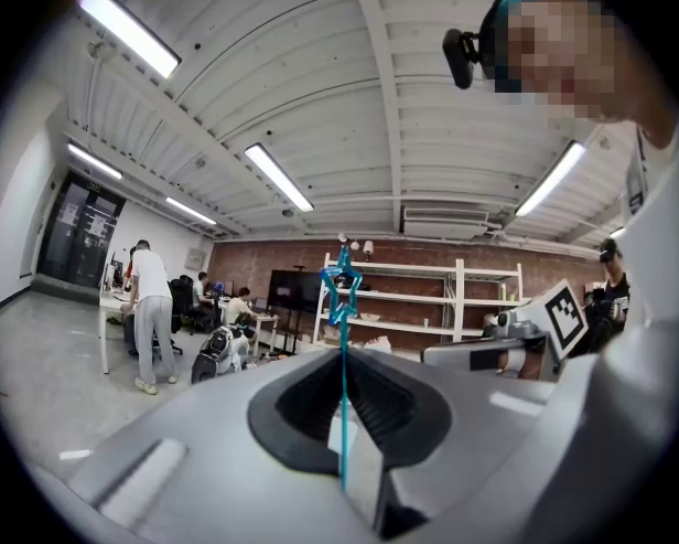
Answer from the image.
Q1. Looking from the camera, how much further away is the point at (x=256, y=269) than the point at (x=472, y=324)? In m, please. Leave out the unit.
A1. 1.67

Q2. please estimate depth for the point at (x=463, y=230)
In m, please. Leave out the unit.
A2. 2.23

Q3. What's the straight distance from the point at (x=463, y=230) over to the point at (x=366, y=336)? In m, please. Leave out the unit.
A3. 2.37

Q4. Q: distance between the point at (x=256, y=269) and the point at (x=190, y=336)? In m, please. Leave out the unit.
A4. 2.13

